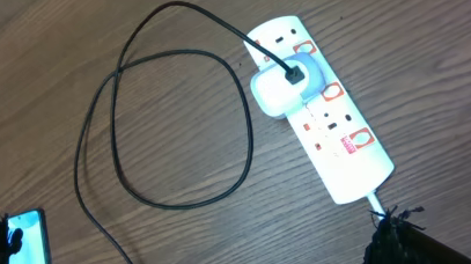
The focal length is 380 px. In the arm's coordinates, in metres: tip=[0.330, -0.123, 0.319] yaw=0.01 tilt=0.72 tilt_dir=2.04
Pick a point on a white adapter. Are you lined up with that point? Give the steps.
White adapter: at (277, 82)
Where the gripper would land if lowered straight down: (305, 190)
Gap right in the image: about -0.018 m
Gap up in the image: about 0.106 m
Image right, in the arm's axes = (cos(yaw), sin(yaw)) = (cos(0.01), sin(0.01)) = (1.000, 0.010)
Image up, in the arm's axes = (-sin(yaw), cos(yaw)) = (-0.010, 1.000)
Move = gap right * image right + gap up * image up = -0.018 * (1.000, 0.010) + 0.106 * (-0.010, 1.000) = (-0.019, 0.106) m
New position = tip + move = (0.330, -0.123) + (-0.019, 0.106) = (0.311, -0.017) m
Length of the move = sqrt((-0.019)^2 + 0.106^2) = 0.108 m
Lined up (within 0.02 m)? 0.108 >= 0.02, so no
